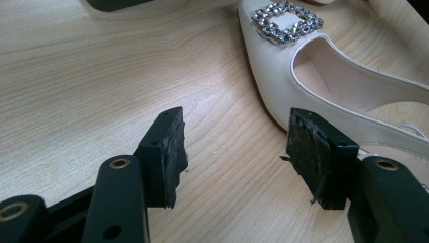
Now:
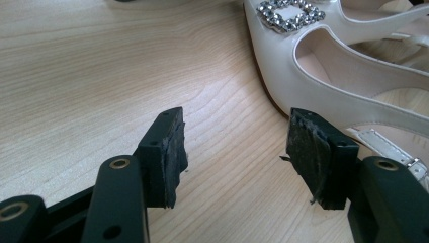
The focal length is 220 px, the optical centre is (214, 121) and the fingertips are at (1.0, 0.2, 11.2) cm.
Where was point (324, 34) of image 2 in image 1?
[322, 43]
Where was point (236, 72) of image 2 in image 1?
[230, 85]
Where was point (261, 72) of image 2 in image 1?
[257, 84]
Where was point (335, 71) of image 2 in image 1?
[333, 80]
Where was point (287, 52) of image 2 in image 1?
[285, 64]
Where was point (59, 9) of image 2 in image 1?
[36, 23]
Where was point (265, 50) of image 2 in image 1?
[261, 61]
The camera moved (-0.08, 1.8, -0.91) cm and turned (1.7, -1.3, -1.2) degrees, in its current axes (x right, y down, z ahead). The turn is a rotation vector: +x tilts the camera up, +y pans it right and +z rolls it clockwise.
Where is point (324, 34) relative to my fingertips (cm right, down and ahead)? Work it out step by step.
In image 1: (322, 43)
Lens distortion: small
Without the rotation = (322, 43) rotated by (-1.7, 1.3, 1.2) degrees = (329, 52)
Parallax in y = 52 − 34 = 18 px
Pixels from centre = 52 − 121 = -69 px
Depth = (focal length × move down − pixels from centre × move ahead) ÷ parallax = (220 × 1.8 − (-69) × (-0.91)) ÷ 18 = (396 − 62.79) ÷ 18 = 333.21 ÷ 18 = 18.5 cm
Right of the camera = (x − centre x) × depth ÷ focal length = (324 − 214) × 18.5 ÷ 220 = 9.2 cm
Down from the camera = (y − centre y) × depth ÷ focal length = (34 − 121) × 18.5 ÷ 220 = -7.3 cm
From the fingertips = (right, down, depth) − fingertips = (9.2, -7.3, 18.5) − (1.0, 0.2, 11.2) = (8.2, -7.5, 7.3) cm
Between the fingers? no
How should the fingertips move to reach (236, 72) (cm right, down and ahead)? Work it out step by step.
In image 1: (230, 85)
Lens distortion: small
Without the rotation = (230, 85) rotated by (-1.7, 1.3, 1.2) degrees = (236, 92)
Parallax in y = 92 − 72 = 20 px
Pixels from centre = 92 − 121 = -29 px
Depth = (focal length × move down − pixels from centre × move ahead) ÷ parallax = (220 × 1.8 − (-29) × (-0.91)) ÷ 20 = (396 − 26.39) ÷ 20 = 369.61 ÷ 20 = 18.5 cm
Right of the camera = (x − centre x) × depth ÷ focal length = (236 − 214) × 18.5 ÷ 220 = 1.9 cm
Down from the camera = (y − centre y) × depth ÷ focal length = (72 − 121) × 18.5 ÷ 220 = -4.1 cm
From the fingertips = (right, down, depth) − fingertips = (1.9, -4.1, 18.5) − (1.0, 0.2, 11.2) = (0.9, -4.3, 7.3) cm
Between the fingers? no
